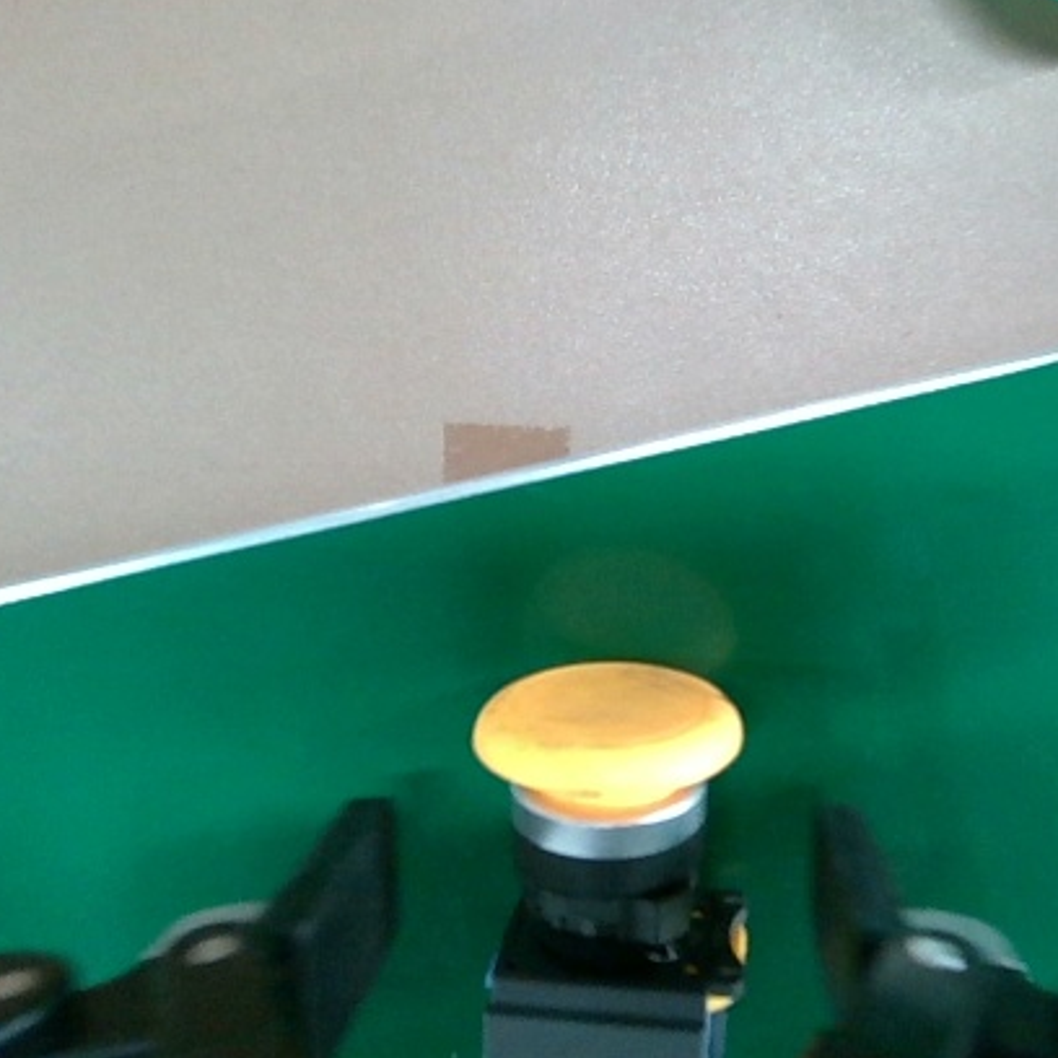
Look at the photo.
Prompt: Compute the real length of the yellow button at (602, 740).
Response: 38 millimeters end to end.

